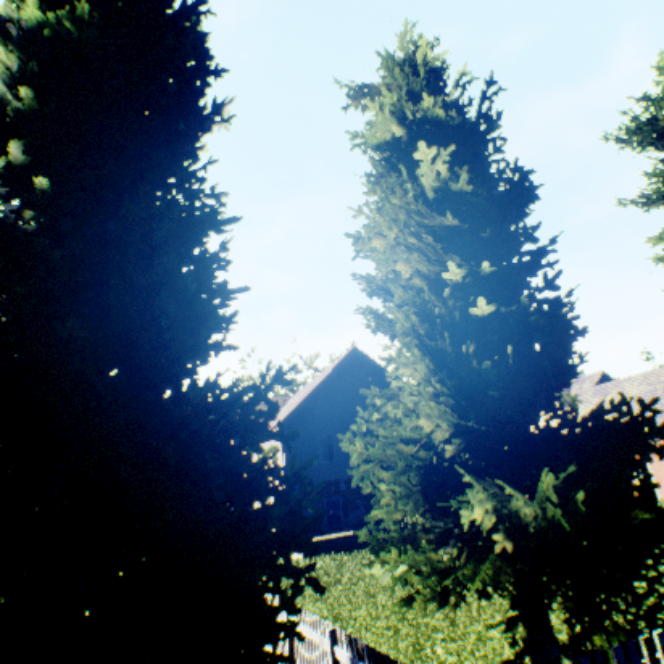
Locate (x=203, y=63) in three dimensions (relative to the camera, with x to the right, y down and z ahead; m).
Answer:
(-1.62, -3.40, 6.22)

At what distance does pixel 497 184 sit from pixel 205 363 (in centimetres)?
677

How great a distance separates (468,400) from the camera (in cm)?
850

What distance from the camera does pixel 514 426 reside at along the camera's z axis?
27.4 ft

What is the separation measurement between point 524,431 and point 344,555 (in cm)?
2047

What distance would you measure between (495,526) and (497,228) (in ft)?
16.3

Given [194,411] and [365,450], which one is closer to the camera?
[194,411]

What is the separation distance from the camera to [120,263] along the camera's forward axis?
521 cm

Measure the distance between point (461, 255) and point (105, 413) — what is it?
20.5 ft

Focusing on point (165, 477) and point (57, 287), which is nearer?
point (165, 477)

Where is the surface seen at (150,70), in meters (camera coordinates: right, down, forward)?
(-2.37, -3.43, 6.46)

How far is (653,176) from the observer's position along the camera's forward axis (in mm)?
14281

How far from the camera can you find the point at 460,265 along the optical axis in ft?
28.4

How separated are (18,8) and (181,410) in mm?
6431

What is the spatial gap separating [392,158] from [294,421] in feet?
77.1

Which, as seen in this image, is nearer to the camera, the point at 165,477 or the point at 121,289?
the point at 165,477

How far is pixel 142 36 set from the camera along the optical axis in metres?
5.89

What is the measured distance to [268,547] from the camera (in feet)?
15.8

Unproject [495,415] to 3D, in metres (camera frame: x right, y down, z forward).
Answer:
(2.57, 1.26, 8.20)

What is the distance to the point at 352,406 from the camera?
33214 millimetres

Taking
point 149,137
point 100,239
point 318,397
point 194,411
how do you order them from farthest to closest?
point 318,397 > point 149,137 > point 100,239 > point 194,411

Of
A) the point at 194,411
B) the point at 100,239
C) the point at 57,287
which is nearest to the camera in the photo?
the point at 194,411

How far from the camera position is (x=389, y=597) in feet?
50.4
